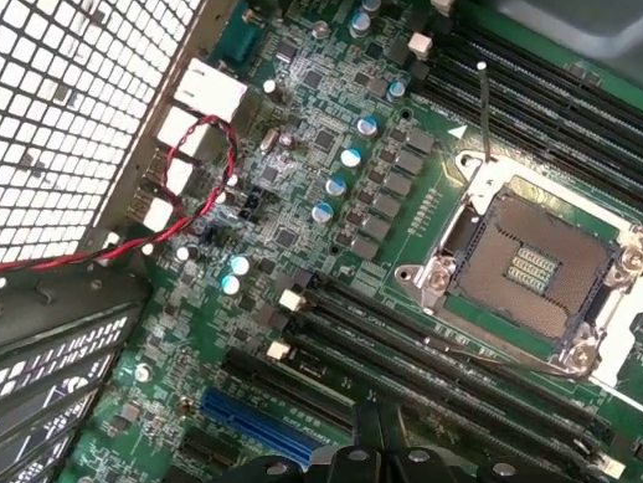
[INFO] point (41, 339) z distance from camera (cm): 14.9
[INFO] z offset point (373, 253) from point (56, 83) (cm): 7.9
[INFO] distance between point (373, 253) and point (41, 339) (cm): 12.4
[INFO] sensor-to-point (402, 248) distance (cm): 21.4
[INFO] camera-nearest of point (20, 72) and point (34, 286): point (20, 72)
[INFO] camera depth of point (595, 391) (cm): 21.2
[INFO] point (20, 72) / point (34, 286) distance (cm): 7.9
